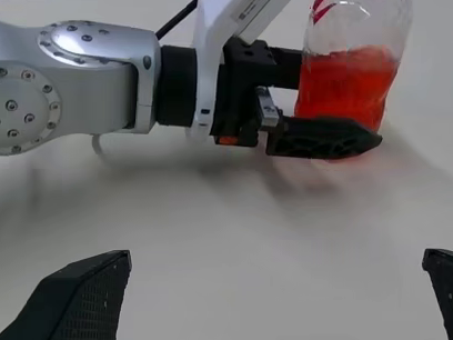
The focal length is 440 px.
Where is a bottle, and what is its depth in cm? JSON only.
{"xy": [362, 10], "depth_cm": 25.1}
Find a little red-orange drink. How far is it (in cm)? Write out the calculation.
Location: (342, 83)
Endpoints: (301, 74), (387, 91)
Apparent size = √((387 − 301)² + (91 − 74)²) = 88 px
Actual size ≈ 5.8 cm
Depth = focal length × actual size ÷ apparent size = 440 × 5.8 ÷ 88 = 29.0 cm
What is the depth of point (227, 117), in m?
0.267
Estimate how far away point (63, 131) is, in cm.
25.3
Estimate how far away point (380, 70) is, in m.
0.273
